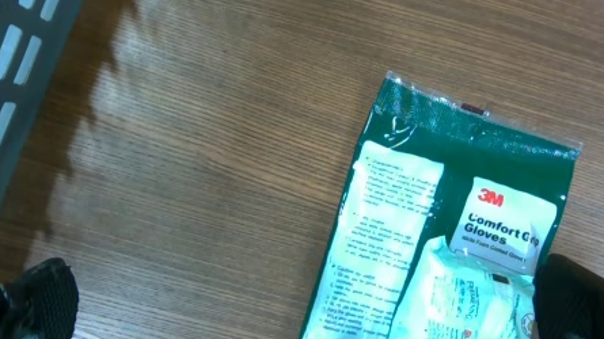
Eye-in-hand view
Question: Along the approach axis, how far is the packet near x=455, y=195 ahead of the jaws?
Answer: Around 155 mm to go.

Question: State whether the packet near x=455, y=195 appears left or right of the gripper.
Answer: Pretty sure it's right.

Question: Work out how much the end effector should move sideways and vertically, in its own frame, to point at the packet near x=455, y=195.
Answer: It's 92 mm right and 86 mm down.

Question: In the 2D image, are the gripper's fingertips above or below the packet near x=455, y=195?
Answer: The gripper's fingertips appear below the packet near x=455, y=195 in the 2D image.

